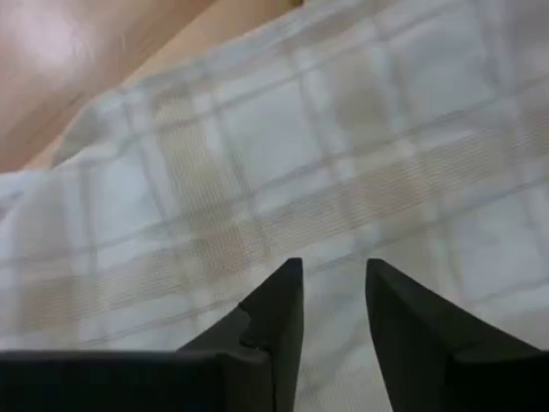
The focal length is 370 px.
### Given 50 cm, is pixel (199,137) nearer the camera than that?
yes

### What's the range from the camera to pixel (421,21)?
The depth is 14.8 cm.

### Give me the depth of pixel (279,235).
The camera is 18.0 cm from pixel (279,235).

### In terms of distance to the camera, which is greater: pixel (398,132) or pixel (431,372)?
My answer is pixel (398,132).

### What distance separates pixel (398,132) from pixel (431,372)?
It comes to 10.9 cm.

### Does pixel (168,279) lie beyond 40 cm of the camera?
no

